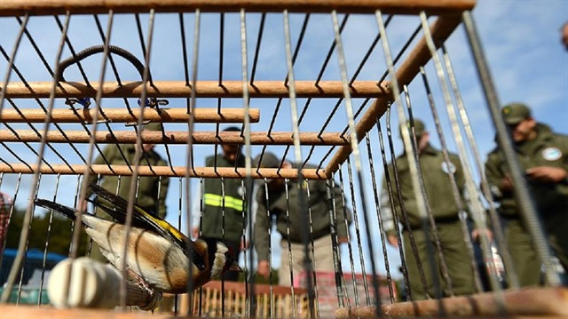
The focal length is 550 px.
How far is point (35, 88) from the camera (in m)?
0.455
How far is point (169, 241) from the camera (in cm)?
46.4
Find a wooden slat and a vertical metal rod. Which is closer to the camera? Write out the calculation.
Wooden slat: pixel (402, 80), depth ≈ 42.2 cm
Vertical metal rod: pixel (189, 150), depth ≈ 31.2 cm
Compare the depths: 31.2 < 42.2
Closer to the camera: vertical metal rod
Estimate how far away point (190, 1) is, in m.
0.346
